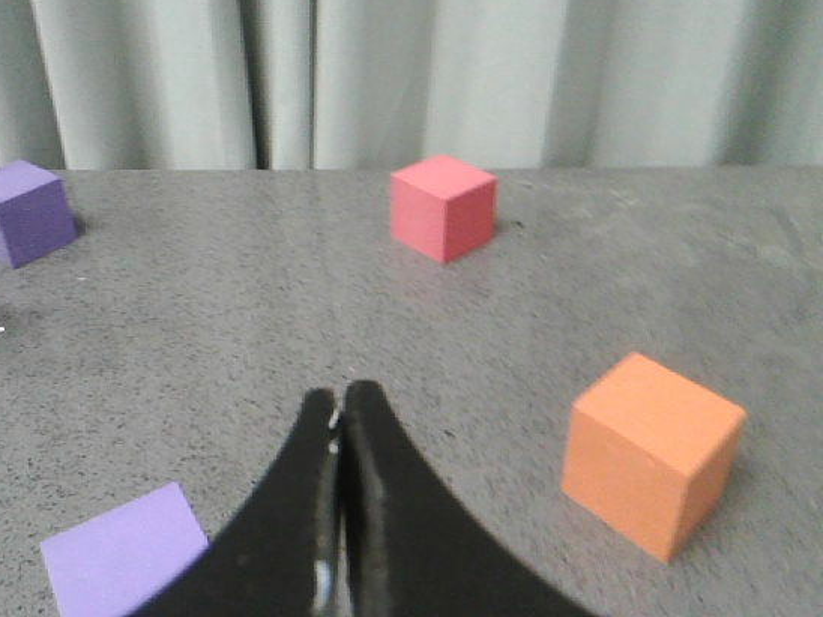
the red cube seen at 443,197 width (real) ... 8.5 centimetres
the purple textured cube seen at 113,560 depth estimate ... 30.4 centimetres
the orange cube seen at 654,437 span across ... 9.0 centimetres
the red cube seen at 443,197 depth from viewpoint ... 56.9 centimetres
